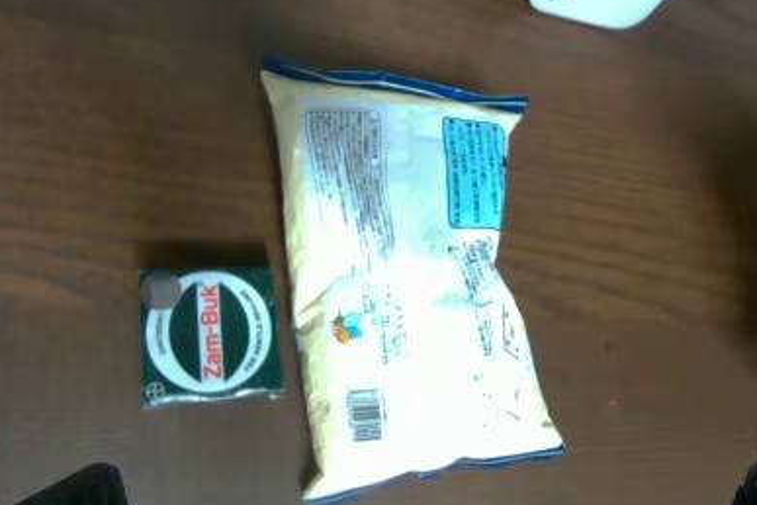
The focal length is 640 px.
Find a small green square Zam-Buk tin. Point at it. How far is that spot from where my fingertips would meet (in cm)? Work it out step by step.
Where the fingertips would meet: pixel (419, 502), depth ≈ 9.5 cm
Small green square Zam-Buk tin: pixel (210, 308), depth ≈ 29.5 cm
Forward = object depth - fingertip depth = 29.5 - 9.5 = 20.0 cm
Right of the fingertips ≈ -9.9 cm
Down from the fingertips ≈ -1.9 cm
Total distance = √(forward² + right² + down²) = √(20.0² + (-9.9)² + (-1.9)²) = 22.4 cm
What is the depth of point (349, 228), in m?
0.302
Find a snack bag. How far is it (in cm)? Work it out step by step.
Location: (427, 404)
Opposite edges: (393, 76), (434, 471)
Size in pixels = √((434 - 393)² + (471 - 76)²) = 397 px
Real size ≈ 19.6 cm
Depth = focal length × real size / size in pixels = 640 × 19.6 / 397 = 31.6 cm
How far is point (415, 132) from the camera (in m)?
0.300
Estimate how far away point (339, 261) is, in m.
0.307
